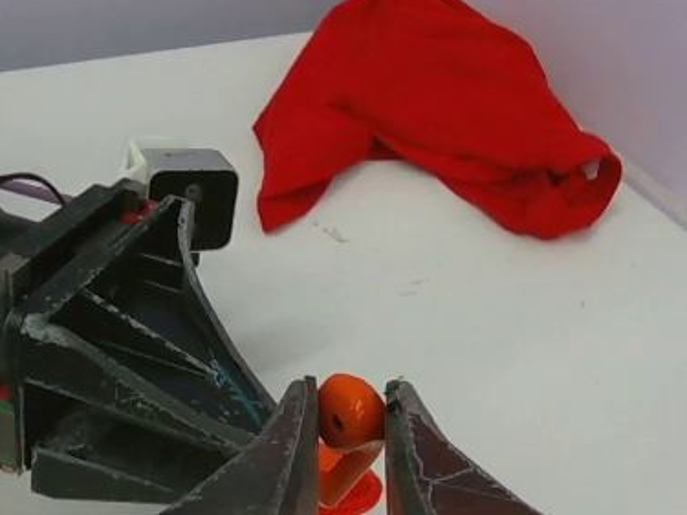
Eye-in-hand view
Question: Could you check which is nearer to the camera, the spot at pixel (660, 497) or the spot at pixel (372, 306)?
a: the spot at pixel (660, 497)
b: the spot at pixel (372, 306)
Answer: a

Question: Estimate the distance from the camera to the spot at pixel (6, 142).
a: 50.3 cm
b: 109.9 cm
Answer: a

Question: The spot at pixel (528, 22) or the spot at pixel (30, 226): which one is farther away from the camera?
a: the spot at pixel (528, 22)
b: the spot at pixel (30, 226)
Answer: a

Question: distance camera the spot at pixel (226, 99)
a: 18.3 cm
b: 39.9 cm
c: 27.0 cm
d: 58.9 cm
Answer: d

